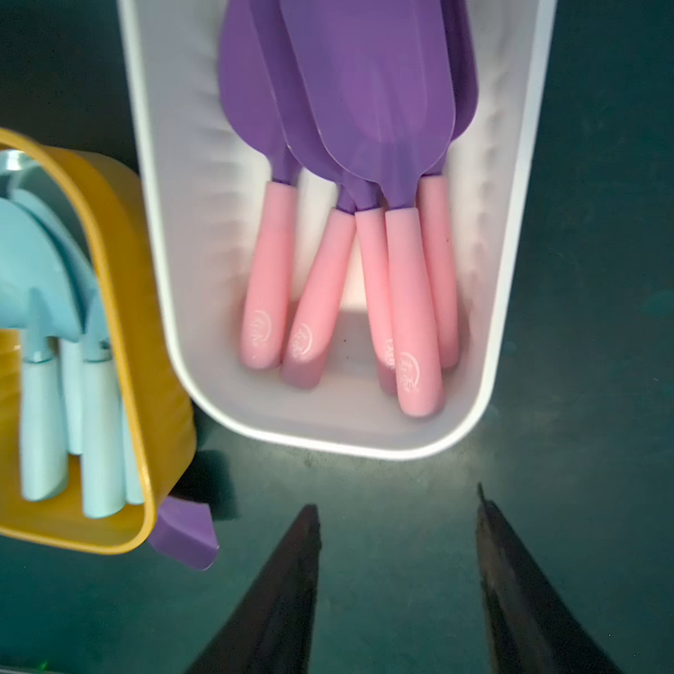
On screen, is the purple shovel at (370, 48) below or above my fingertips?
above
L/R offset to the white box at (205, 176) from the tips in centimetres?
left by 9.6 centimetres
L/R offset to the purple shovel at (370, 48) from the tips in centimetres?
left by 1.1 centimetres
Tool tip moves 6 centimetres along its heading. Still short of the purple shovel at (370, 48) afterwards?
yep
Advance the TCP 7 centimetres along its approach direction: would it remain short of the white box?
yep
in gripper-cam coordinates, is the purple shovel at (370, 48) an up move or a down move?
up
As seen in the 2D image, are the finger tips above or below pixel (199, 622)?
above
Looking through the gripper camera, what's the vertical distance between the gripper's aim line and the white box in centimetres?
up by 6.2 centimetres
